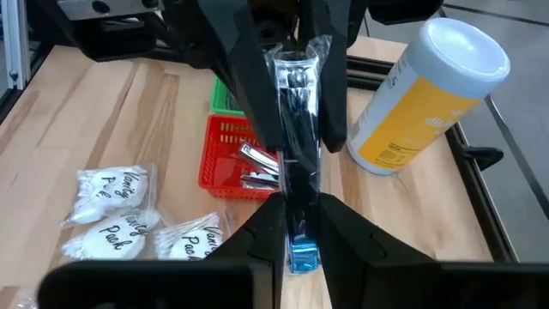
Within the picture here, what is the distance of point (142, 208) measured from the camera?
344 mm

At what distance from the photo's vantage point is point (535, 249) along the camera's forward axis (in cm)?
146.9

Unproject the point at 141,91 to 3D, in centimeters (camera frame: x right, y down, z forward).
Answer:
(-22.1, -10.7, 46.0)

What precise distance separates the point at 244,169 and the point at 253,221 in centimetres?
33.9

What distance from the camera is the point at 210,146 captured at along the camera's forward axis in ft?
1.255

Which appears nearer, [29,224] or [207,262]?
[207,262]

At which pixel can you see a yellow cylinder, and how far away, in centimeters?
(425, 95), 32.0 centimeters

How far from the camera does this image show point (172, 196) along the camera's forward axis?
378 mm

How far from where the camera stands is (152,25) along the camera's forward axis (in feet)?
0.460

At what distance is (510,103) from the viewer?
2.118 meters

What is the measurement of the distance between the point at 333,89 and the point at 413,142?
0.337 m

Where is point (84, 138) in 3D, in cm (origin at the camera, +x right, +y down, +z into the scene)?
(-27.3, -2.5, 39.8)

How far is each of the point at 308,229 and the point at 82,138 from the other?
41.9 cm

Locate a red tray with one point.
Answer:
(232, 159)

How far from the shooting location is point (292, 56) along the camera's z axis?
0.091m

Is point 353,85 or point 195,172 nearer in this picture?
point 195,172

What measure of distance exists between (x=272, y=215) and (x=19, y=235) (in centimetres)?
38.6

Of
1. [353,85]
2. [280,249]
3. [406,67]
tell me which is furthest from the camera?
[353,85]

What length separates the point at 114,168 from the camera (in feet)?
1.178
